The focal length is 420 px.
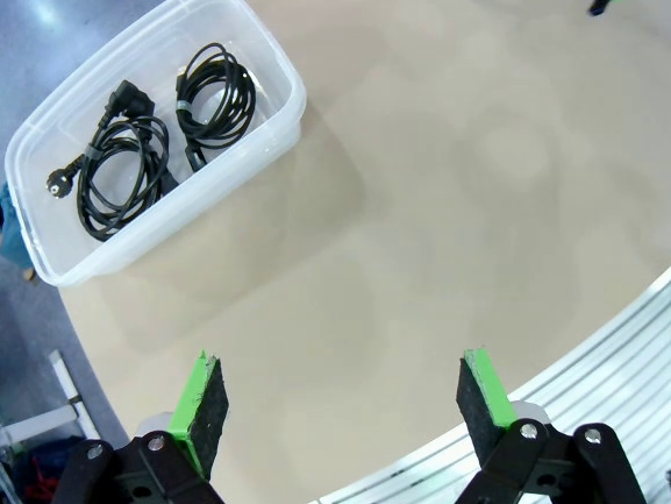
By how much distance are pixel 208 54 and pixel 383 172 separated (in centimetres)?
25.8

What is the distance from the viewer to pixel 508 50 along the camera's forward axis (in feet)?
1.48

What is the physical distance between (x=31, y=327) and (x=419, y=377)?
171.8cm

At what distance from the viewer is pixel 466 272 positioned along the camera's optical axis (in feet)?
1.43

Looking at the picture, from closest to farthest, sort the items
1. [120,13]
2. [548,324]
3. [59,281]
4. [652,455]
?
[59,281] → [548,324] → [652,455] → [120,13]

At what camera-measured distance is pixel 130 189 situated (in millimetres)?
470

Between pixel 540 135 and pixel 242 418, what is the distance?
473 millimetres

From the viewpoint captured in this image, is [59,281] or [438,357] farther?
[438,357]

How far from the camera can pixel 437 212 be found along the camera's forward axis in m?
0.44

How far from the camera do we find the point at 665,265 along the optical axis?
409 millimetres

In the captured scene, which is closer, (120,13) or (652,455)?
(652,455)

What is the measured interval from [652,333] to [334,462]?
1.763 feet

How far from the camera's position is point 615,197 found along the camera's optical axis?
0.42 meters

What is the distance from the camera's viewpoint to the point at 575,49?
0.44m

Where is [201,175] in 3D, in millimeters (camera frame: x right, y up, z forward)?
(-118, 67, 355)

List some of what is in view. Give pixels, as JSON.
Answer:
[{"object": "clear plastic bin", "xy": [54, 252]}]

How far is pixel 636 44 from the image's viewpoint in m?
0.43

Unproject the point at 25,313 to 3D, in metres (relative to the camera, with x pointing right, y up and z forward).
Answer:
(-1.334, -0.262, 1.453)
